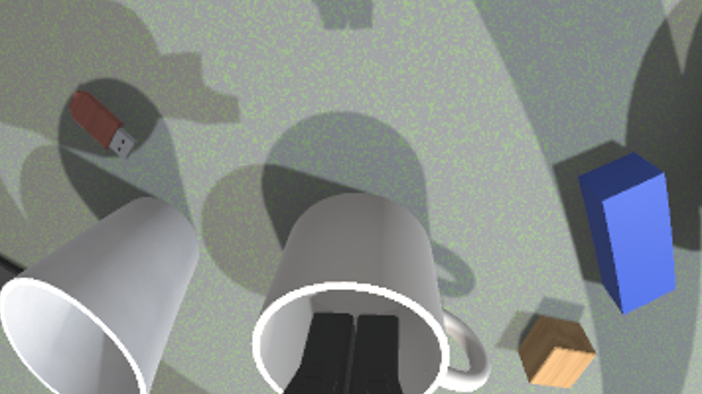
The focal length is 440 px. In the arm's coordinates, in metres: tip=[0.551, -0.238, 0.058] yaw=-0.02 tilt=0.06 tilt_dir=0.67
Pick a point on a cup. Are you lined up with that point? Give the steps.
Cup: at (117, 292)
Spot straight below the gripper: (371, 161)
Gap right in the picture ≈ -0.096 m
Gap up in the picture ≈ -0.024 m
Picture right, in the arm's axes = (cos(yaw), sin(yaw)) = (cos(-0.02), sin(-0.02)) = (1.000, -0.020)
Picture up, in the arm's axes = (-sin(yaw), cos(yaw)) = (0.020, 1.000)
Move = gap right · picture right + gap up · picture up = -0.096 · (1.000, -0.020) + (-0.024) · (0.020, 1.000) = (-0.096, -0.022) m
Target = tip + move = (0.551, -0.238) + (-0.096, -0.022) = (0.455, -0.260) m
Distance to move = √((-0.096)² + (-0.022)²) = 0.098 m
Lined up (within 0.02 m)? 0.098 ≥ 0.02, so no
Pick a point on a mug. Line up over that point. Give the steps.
Mug: at (373, 261)
Spot straight below the gripper: (371, 161)
Gap right in the picture ≈ 0.003 m
Gap up in the picture ≈ -0.018 m
Picture right, in the arm's axes = (cos(yaw), sin(yaw)) = (cos(-0.02), sin(-0.02)) = (1.000, -0.020)
Picture up, in the arm's axes = (-sin(yaw), cos(yaw)) = (0.020, 1.000)
Move = gap right · picture right + gap up · picture up = 0.003 · (1.000, -0.020) + (-0.018) · (0.020, 1.000) = (0.003, -0.018) m
Target = tip + move = (0.551, -0.238) + (0.003, -0.018) = (0.554, -0.256) m
Distance to move = √(0.003² + (-0.018)²) = 0.018 m
Lined up before moving (within 0.02 m)? 0.018 < 0.02, so yes
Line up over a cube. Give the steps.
Cube: at (555, 353)
Spot straight below the gripper: (371, 161)
Gap right in the picture ≈ 0.101 m
Gap up in the picture ≈ -0.102 m
Picture right, in the arm's axes = (cos(yaw), sin(yaw)) = (cos(-0.02), sin(-0.02)) = (1.000, -0.020)
Picture up, in the arm's axes = (-sin(yaw), cos(yaw)) = (0.020, 1.000)
Move = gap right · picture right + gap up · picture up = 0.101 · (1.000, -0.020) + (-0.102) · (0.020, 1.000) = (0.099, -0.104) m
Target = tip + move = (0.551, -0.238) + (0.099, -0.104) = (0.650, -0.342) m
Distance to move = √(0.099² + (-0.104)²) = 0.144 m
Lined up before moving (within 0.02 m)? 0.144 ≥ 0.02, so no
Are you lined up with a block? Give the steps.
Block: at (630, 229)
Spot straight below the gripper: (371, 161)
Gap right in the picture ≈ 0.125 m
Gap up in the picture ≈ -0.022 m
Picture right, in the arm's axes = (cos(yaw), sin(yaw)) = (cos(-0.02), sin(-0.02)) = (1.000, -0.020)
Picture up, in the arm's axes = (-sin(yaw), cos(yaw)) = (0.020, 1.000)
Move = gap right · picture right + gap up · picture up = 0.125 · (1.000, -0.020) + (-0.022) · (0.020, 1.000) = (0.125, -0.024) m
Target = tip + move = (0.551, -0.238) + (0.125, -0.024) = (0.676, -0.262) m
Distance to move = √(0.125² + (-0.024)²) = 0.127 m
Lined up (within 0.02 m)? 0.127 ≥ 0.02, so no
